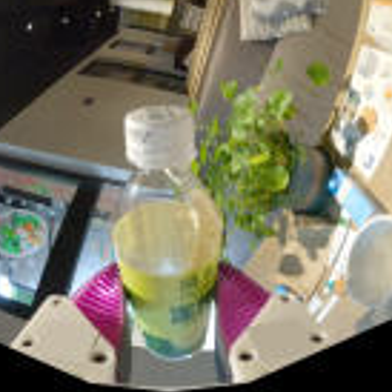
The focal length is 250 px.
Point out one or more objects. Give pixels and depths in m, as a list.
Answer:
- light countertop (93, 167): 1.724 m

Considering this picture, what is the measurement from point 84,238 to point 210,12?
92.42 inches

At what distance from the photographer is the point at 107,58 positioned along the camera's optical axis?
12.742ft

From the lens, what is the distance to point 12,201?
132.8 cm

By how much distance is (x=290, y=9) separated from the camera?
0.77 meters

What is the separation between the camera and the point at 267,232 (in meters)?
0.41

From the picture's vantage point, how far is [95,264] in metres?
1.27

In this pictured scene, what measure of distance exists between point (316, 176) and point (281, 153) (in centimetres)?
7.5

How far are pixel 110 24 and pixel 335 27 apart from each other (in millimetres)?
5423

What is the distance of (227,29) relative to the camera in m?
1.08

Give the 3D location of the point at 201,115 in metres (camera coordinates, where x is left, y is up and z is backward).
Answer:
(-0.038, 0.456, -1.384)

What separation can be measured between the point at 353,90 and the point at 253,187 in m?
0.28

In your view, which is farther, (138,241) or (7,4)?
(7,4)

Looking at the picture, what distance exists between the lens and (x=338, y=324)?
318mm

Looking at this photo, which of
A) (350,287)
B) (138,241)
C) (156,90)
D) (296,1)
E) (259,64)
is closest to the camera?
(138,241)

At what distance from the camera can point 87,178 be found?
1732mm

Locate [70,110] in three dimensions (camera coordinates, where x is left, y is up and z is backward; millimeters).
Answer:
(1286, 860, -2222)

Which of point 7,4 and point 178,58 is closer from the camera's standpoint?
point 7,4
